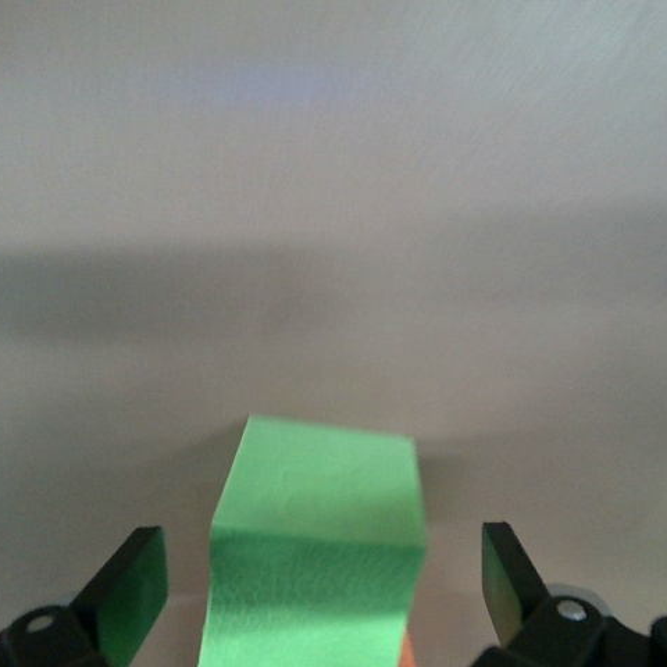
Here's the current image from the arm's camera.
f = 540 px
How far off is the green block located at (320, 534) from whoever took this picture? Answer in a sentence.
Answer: The range from the camera to the green block located at (320, 534) is 13.8cm.
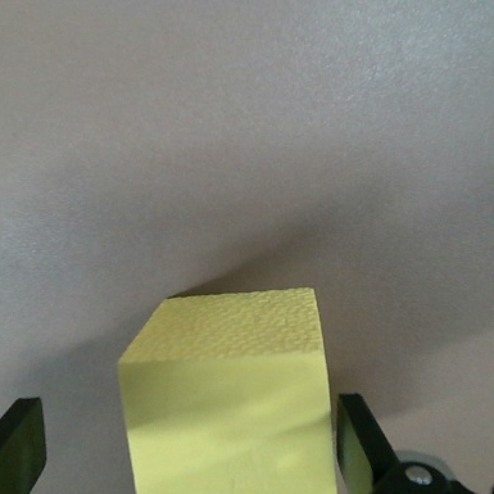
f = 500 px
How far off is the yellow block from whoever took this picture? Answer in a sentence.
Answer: The range from the camera to the yellow block is 13.8cm.
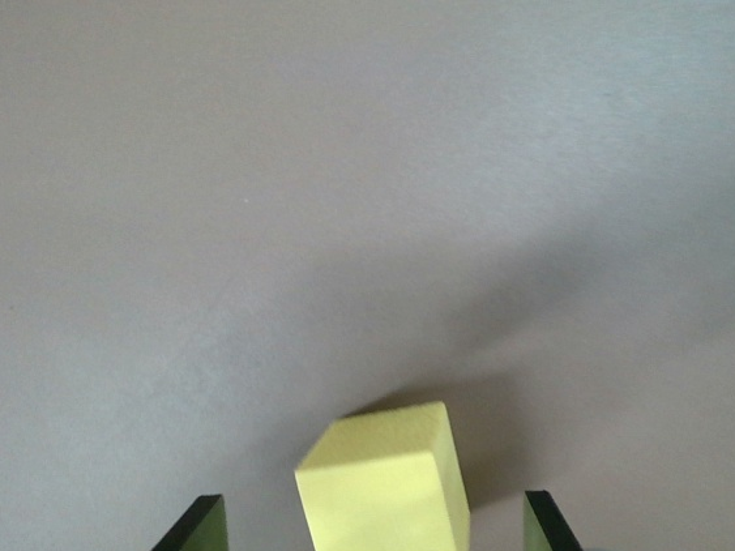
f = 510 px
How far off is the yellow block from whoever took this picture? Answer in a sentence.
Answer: The range from the camera to the yellow block is 20.3cm.
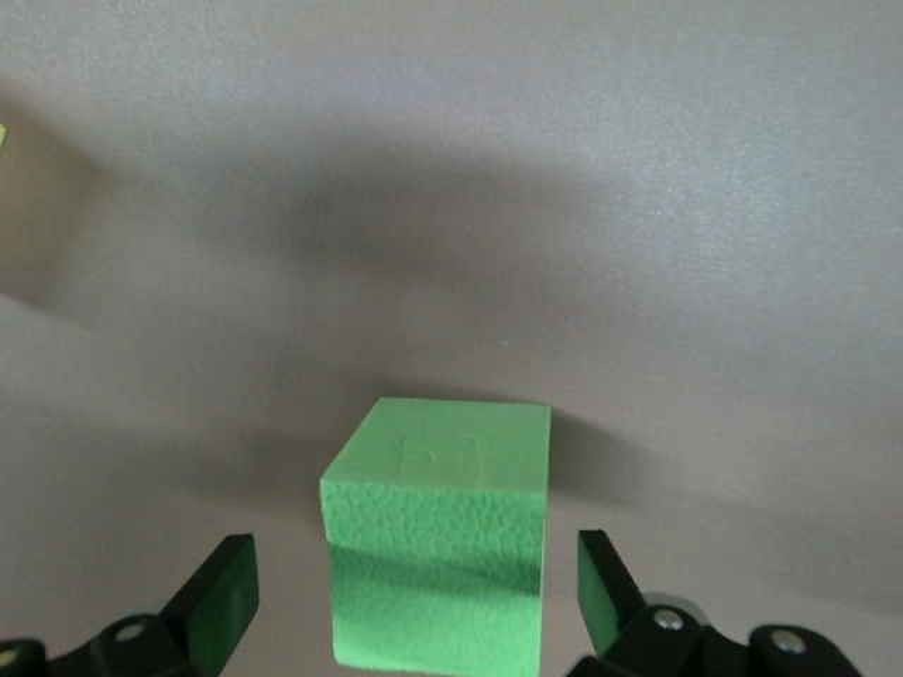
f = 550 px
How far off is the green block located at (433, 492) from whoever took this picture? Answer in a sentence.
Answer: The range from the camera to the green block located at (433, 492) is 13.3cm.
